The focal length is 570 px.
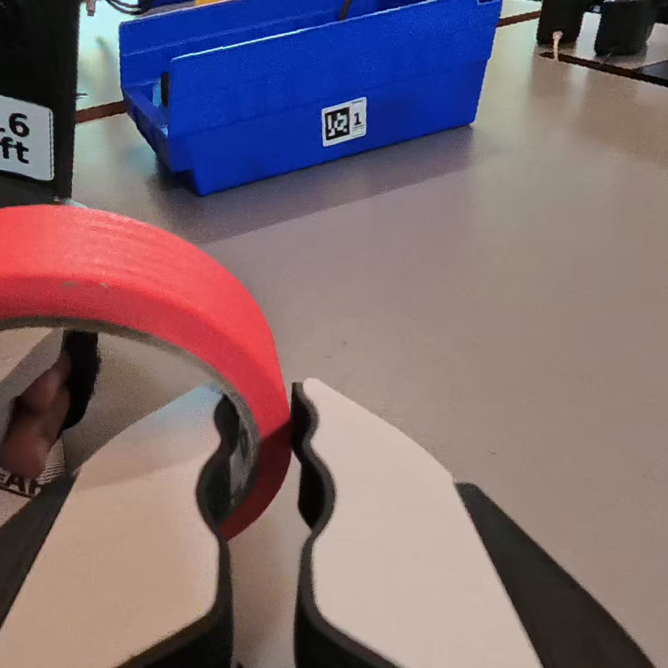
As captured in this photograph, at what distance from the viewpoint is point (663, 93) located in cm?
60.0

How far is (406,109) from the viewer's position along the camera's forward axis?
52.6 cm

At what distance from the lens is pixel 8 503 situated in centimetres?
14.0

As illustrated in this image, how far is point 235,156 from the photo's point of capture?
0.47 meters

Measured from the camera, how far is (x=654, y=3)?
0.68 m

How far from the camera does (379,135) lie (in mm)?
528

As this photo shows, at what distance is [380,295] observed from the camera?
0.35 metres

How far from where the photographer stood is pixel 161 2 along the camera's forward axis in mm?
1374

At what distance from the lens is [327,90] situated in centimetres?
47.9
